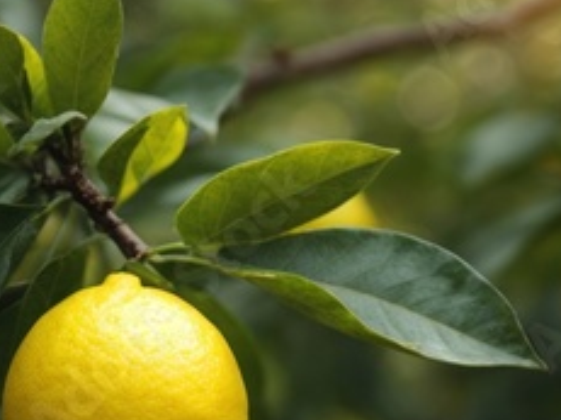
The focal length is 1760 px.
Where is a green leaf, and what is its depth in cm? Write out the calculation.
Location: (389, 294)
Endpoints: (227, 248), (540, 362)
Size in pixels = sqrt((540 - 227)^2 + (362 - 248)^2) = 333 px
True size ≈ 9.2 cm
Depth = focal length * true size / size in pixels = 1760 * 9.2 / 333 = 48.6 cm
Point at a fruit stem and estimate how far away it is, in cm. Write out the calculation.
Location: (93, 200)
Endpoints: (52, 146), (139, 258)
Size in pixels = sqrt((139 - 52)^2 + (258 - 146)^2) = 142 px
True size ≈ 4.1 cm
Depth = focal length * true size / size in pixels = 1760 * 4.1 / 142 = 50.8 cm
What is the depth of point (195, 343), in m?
0.481
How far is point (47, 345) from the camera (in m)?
0.479
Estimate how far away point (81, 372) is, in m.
0.472
